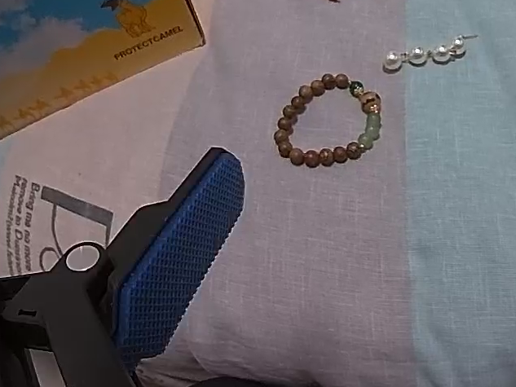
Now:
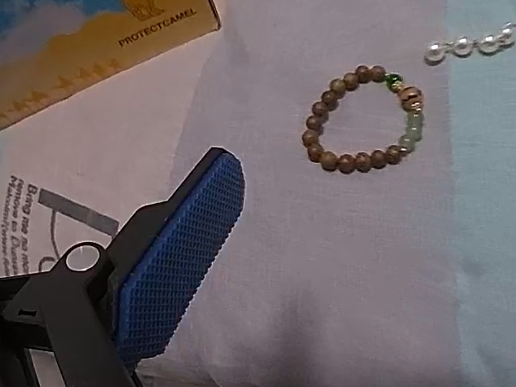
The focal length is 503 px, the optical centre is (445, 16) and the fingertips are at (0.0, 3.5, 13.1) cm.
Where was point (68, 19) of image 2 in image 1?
[70, 34]
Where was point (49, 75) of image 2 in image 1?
[51, 85]
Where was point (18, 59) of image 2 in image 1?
[24, 70]
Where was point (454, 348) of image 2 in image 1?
[408, 326]
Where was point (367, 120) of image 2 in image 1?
[333, 121]
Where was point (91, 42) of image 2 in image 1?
[90, 56]
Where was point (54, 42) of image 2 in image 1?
[57, 55]
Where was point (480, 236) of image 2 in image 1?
[431, 224]
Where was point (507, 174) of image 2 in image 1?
[456, 168]
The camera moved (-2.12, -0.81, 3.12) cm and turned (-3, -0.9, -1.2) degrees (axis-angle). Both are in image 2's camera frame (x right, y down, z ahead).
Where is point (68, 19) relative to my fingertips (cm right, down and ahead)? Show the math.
Match in image 1: (70, 34)
Lens distortion: too large to triangulate
Depth by eye ~ 22.7 cm
Right of the camera ~ -21.4 cm
Down from the camera ~ 0.2 cm
From the fingertips = (right, down, depth) - fingertips = (-21.4, 0.2, 22.7) - (0.0, 3.5, 13.1) = (-21.4, -3.3, 9.6) cm
Would the fingertips close on that exact spot? no
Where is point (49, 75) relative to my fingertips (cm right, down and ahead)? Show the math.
Match in image 1: (51, 85)
Lens distortion: too large to triangulate
Depth by eye ~ 23.8 cm
Right of the camera ~ -24.5 cm
Down from the camera ~ 3.7 cm
From the fingertips = (right, down, depth) - fingertips = (-24.5, 3.7, 23.8) - (0.0, 3.5, 13.1) = (-24.5, 0.2, 10.7) cm
Would the fingertips close on that exact spot? no
